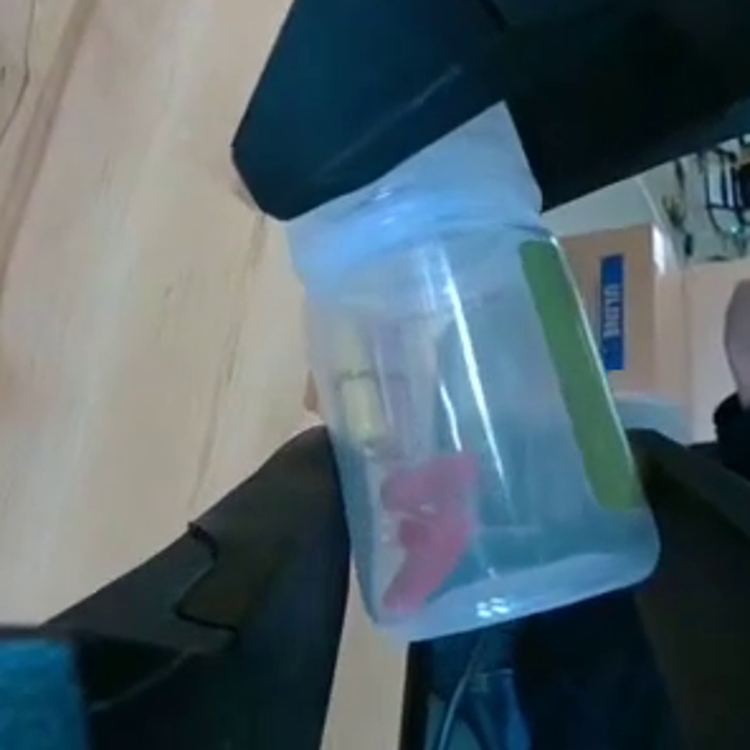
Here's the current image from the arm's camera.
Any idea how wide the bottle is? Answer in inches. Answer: 1.3 in
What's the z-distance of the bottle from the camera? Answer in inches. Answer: 3.4 in
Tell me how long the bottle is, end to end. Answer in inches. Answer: 2.1 in
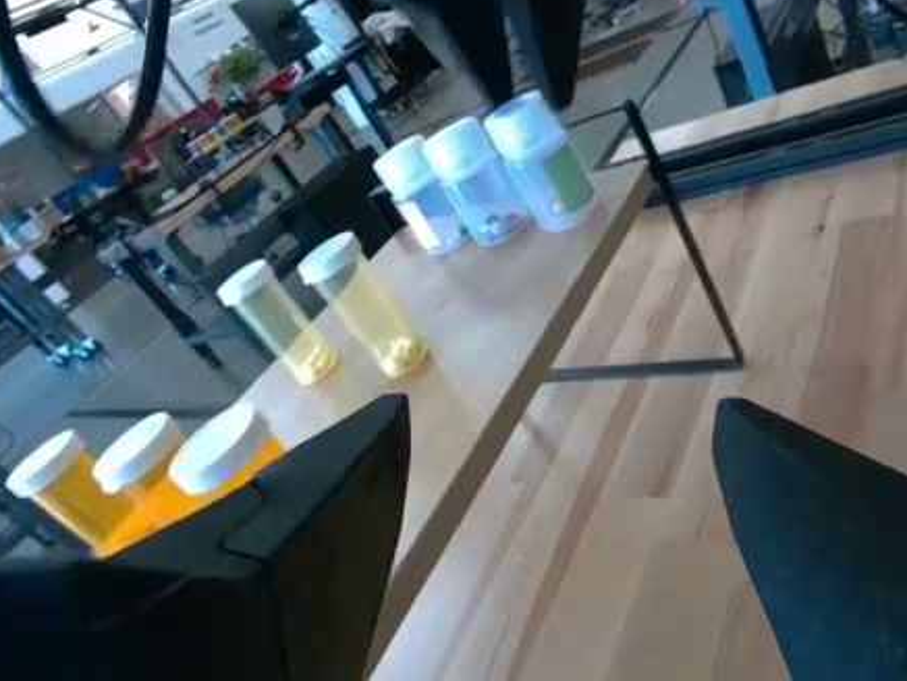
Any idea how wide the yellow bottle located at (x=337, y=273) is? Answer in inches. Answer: 0.9 in
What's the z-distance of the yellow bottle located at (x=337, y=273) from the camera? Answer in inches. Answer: 10.8 in
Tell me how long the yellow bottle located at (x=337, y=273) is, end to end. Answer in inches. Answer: 2.6 in
